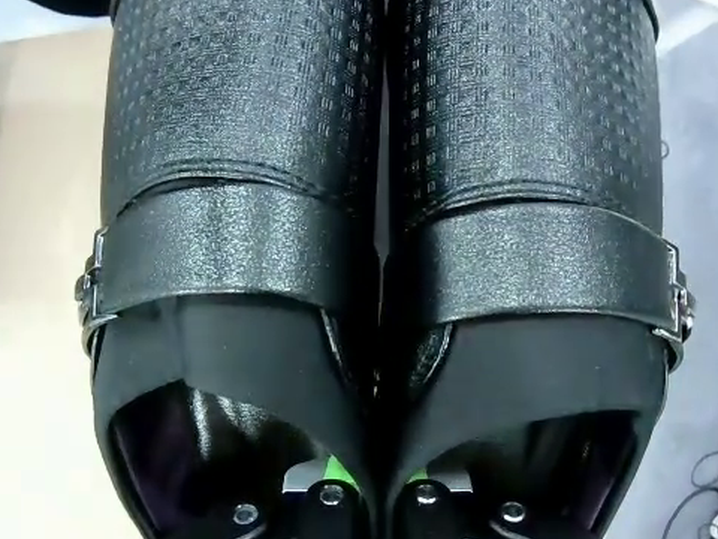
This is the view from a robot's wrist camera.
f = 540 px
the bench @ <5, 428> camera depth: 35.0 cm
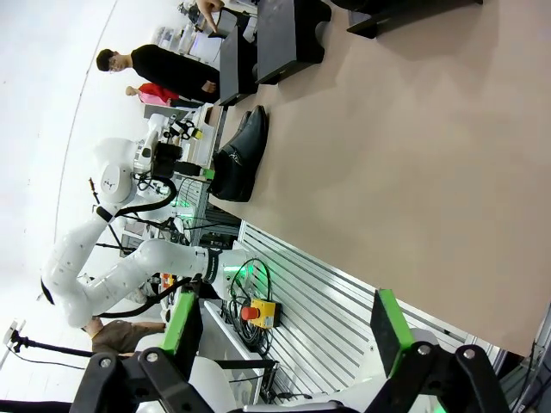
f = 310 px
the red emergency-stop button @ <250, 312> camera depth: 85.1 cm
